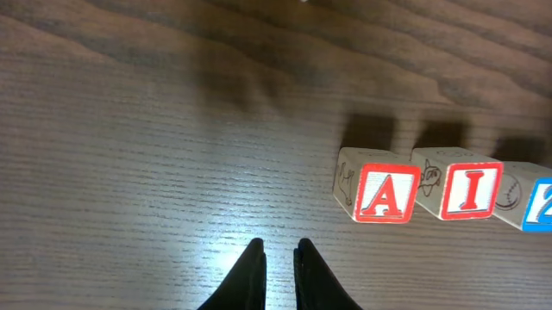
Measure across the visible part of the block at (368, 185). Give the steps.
Physical size ≈ 3.9 cm
Endpoints: (335, 180), (415, 193)
Apparent size = √((415 - 335)² + (193 - 180)²) = 81 px
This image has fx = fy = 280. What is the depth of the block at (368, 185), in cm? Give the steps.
Depth = focal length × physical size / apparent size = 280 × 3.9 / 81 = 13.5 cm
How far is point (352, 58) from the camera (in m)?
0.14
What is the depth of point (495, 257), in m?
0.19
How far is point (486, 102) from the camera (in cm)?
15.6
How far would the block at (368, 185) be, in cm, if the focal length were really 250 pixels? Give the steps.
Depth = focal length × physical size / apparent size = 250 × 3.9 / 81 = 12.0 cm
